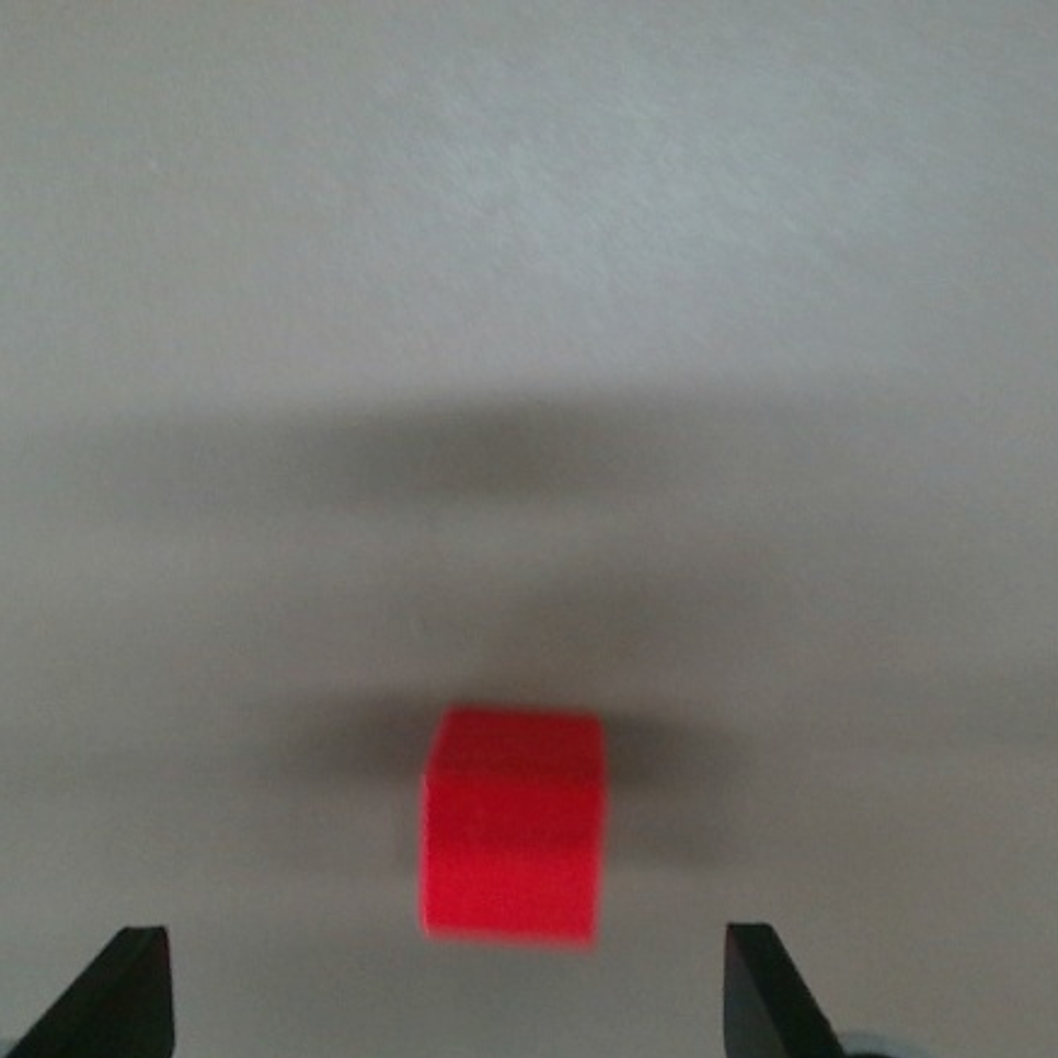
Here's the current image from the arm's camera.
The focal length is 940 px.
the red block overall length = 6.9 cm
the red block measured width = 4.8 cm
